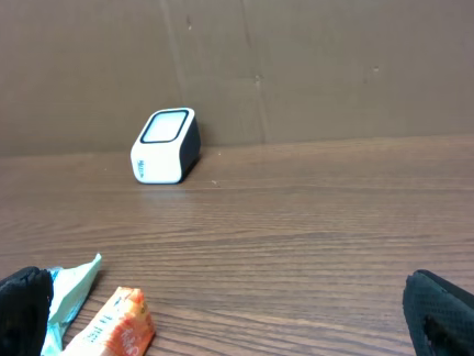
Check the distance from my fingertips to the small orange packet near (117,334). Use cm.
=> ~21.7 cm
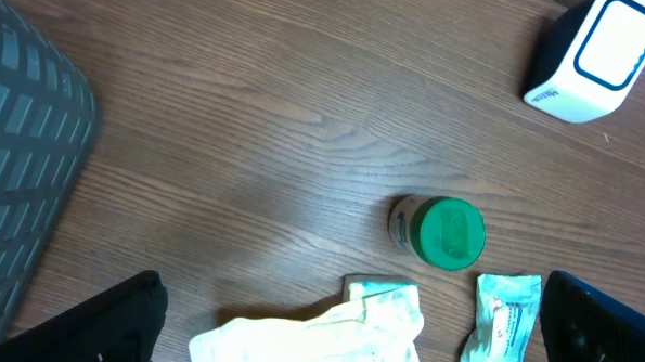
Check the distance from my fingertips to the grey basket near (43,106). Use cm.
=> ~23.8 cm
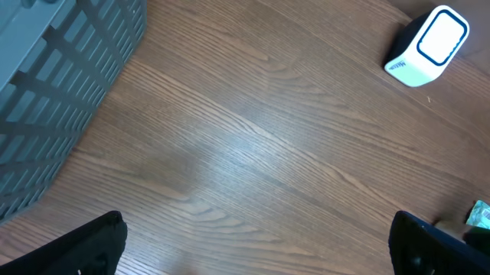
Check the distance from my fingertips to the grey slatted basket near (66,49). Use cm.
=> ~20.1 cm
